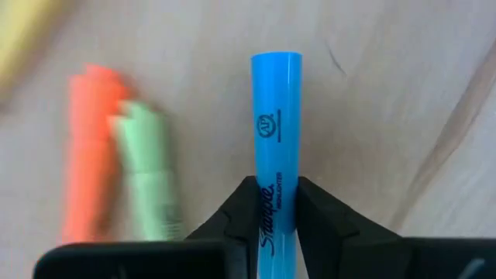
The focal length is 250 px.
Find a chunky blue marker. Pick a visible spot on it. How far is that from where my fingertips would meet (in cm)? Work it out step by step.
Where the fingertips would meet: at (273, 185), depth: about 11.0 cm
Chunky blue marker: at (277, 125), depth: about 8.9 cm
Ahead = object depth - fingertip depth = 8.9 - 11.0 = -2.1 cm
Right of the fingertips: about -0.1 cm
Down from the fingertips: about -2.5 cm
Distance = sqrt(ahead^2 + right^2 + down^2) = sqrt((-2.1)^2 + (-0.1)^2 + (-2.5)^2) = 3.3 cm
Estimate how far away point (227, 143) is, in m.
0.121
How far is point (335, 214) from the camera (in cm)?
7.0
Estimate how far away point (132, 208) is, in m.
0.128
